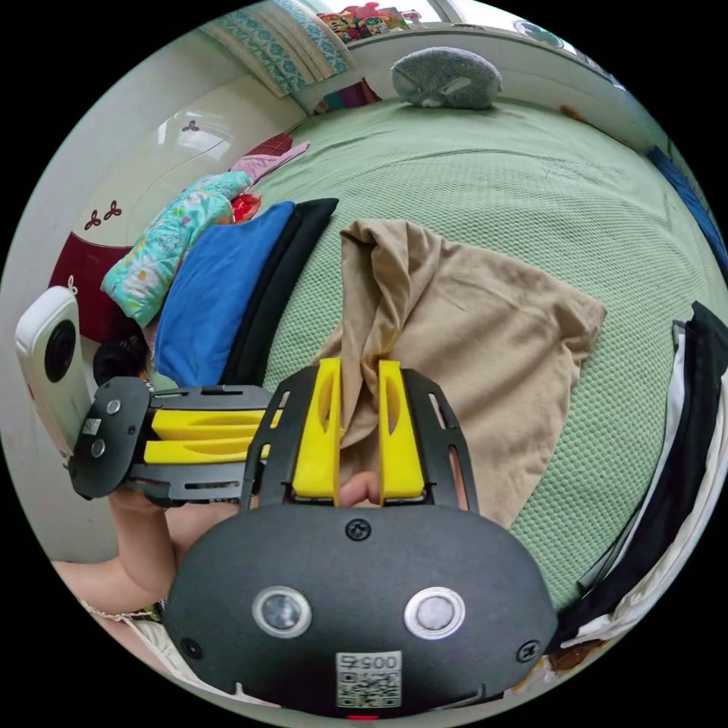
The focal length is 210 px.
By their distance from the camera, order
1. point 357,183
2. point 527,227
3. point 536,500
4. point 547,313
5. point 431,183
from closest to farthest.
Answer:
1. point 536,500
2. point 547,313
3. point 527,227
4. point 431,183
5. point 357,183

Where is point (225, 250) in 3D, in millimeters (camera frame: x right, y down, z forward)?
(-265, -221, 311)

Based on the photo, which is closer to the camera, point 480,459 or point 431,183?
point 480,459

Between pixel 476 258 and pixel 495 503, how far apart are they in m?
0.25

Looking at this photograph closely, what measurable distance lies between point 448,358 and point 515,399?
7.3 cm

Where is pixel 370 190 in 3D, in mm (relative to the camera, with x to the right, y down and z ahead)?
(8, -322, 307)

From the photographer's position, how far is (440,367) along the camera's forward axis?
186 millimetres

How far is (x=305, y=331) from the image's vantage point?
0.886 feet

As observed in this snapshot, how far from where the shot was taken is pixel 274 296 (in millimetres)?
276

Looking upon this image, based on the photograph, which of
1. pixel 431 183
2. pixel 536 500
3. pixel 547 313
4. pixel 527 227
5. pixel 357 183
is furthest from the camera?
pixel 357 183

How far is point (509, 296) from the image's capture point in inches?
7.01

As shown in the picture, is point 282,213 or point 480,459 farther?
point 282,213

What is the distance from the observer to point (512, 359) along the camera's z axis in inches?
6.51

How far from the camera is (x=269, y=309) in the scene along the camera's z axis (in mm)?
274

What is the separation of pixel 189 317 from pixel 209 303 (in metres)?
0.05

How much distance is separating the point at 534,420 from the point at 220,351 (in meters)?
0.36

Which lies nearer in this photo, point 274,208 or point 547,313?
point 547,313

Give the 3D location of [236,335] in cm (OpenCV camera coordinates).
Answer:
(-17.5, -4.4, 25.2)

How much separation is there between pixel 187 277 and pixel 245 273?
17.0 cm

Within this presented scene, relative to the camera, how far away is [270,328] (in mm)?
280

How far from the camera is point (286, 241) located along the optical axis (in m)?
0.28

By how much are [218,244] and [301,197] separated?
0.24 meters

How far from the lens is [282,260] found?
0.28m
